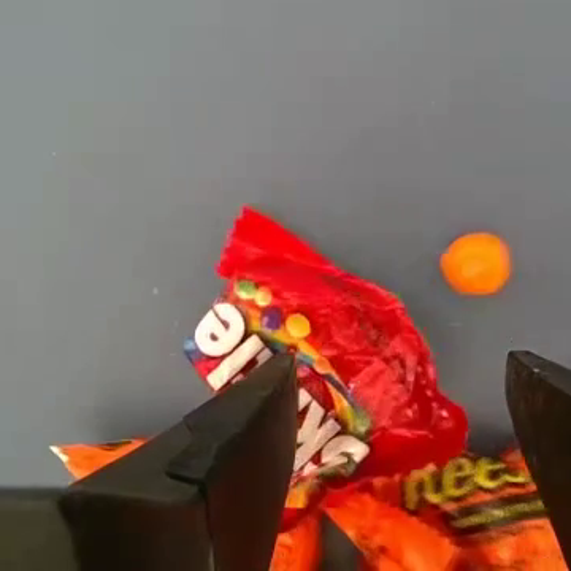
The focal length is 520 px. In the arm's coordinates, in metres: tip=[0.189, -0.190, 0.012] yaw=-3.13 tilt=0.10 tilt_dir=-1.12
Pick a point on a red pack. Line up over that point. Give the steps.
Red pack: pixel (381, 427)
Going straight down, the gripper lands at: (398, 374)
Error right in the image ≈ -0.003 m
Error up in the image ≈ -0.012 m
Image right, in the arm's axes = (cos(yaw), sin(yaw)) = (cos(-3.13), sin(-3.13)) = (-1.000, -0.012)
Image up, in the arm's axes = (-sin(yaw), cos(yaw)) = (0.012, -1.000)
Move = error right × image right + error up × image up = -0.003 × (-1.000, -0.012) + (-0.012) × (0.012, -1.000) = (0.003, 0.012) m
New position = tip + move = (0.189, -0.190) + (0.003, 0.012) = (0.192, -0.178) m
Distance to move = √(0.003² + 0.012²) = 0.012 m
Lined up already (within 0.02 m)? 0.012 < 0.02, so yes
